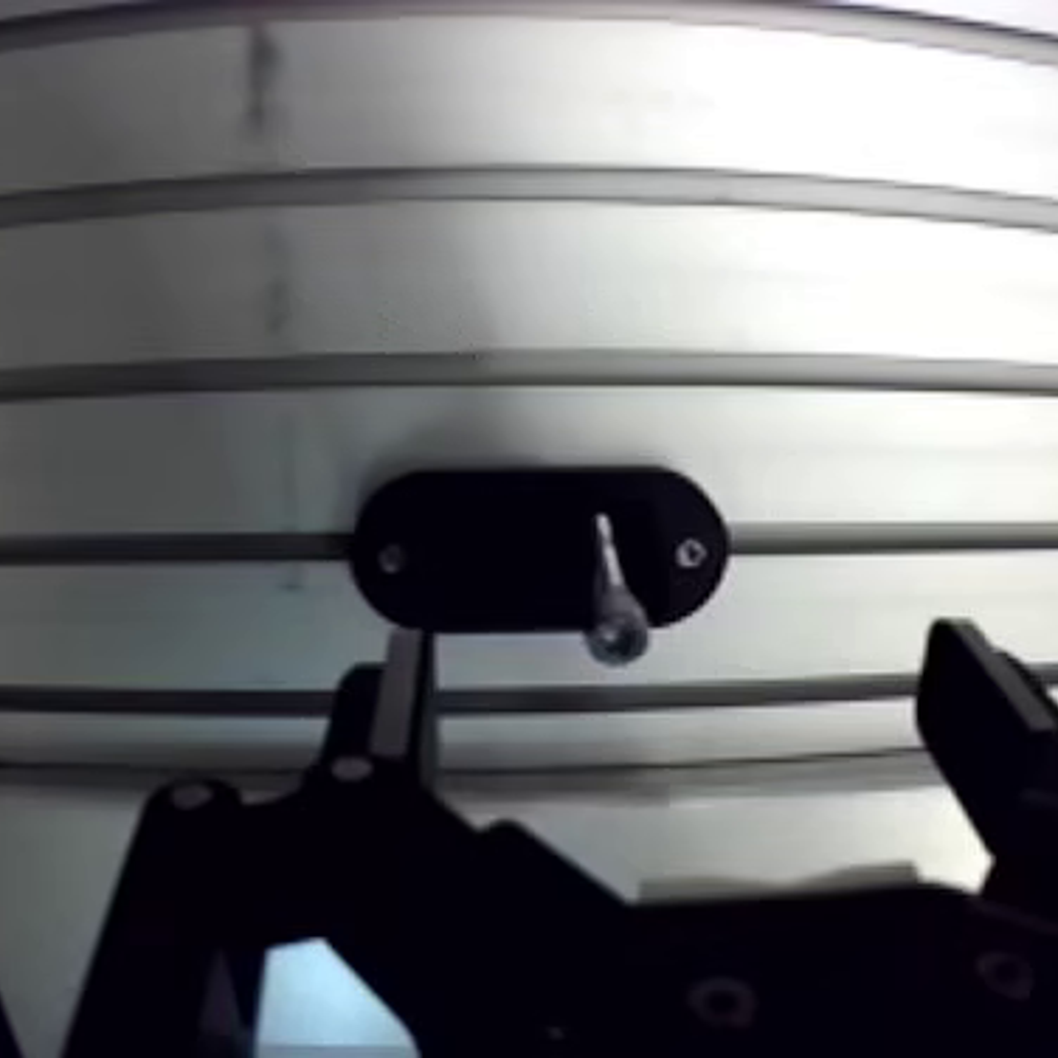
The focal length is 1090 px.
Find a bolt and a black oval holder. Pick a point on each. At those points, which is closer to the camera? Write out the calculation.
Bolt: at (612, 597), depth ~ 26.2 cm
Black oval holder: at (491, 536), depth ~ 28.8 cm
Depths: 26.2 < 28.8
Closer to the camera: bolt
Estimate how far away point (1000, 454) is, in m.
0.30
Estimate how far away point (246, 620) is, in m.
0.31
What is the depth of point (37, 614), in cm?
30.7
